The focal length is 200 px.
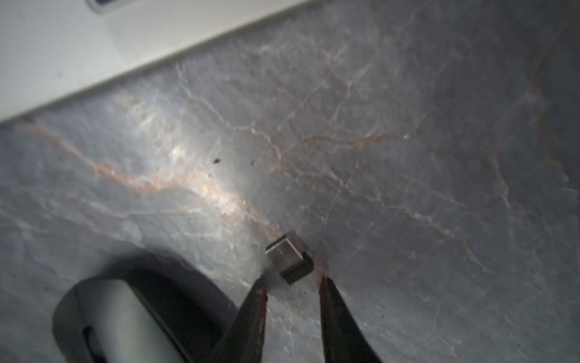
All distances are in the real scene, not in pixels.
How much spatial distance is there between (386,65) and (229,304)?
0.392 ft

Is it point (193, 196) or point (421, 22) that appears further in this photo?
point (193, 196)

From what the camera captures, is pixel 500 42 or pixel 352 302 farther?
pixel 352 302

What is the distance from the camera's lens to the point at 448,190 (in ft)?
0.267

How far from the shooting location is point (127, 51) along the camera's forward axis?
0.060m

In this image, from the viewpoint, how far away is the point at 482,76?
0.068 metres

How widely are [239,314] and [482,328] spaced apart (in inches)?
4.98

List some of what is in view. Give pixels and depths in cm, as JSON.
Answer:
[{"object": "wireless mouse receiver", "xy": [290, 257], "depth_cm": 9.1}, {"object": "flat black mouse", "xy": [103, 320], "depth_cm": 8.2}]

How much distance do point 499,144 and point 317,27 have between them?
0.078 m

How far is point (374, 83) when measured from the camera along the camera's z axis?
0.226 ft

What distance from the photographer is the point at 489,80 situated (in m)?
0.068

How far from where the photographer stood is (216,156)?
3.08 inches

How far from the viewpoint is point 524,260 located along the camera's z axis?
0.303 feet

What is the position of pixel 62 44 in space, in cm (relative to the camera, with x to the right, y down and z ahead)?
(-6.8, -3.6, 6.0)

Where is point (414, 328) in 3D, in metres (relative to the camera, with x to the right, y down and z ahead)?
(0.065, 0.075, 0.108)

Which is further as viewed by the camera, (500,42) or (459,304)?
(459,304)

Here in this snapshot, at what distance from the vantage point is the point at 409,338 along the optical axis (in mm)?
110

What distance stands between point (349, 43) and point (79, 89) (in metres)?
0.085
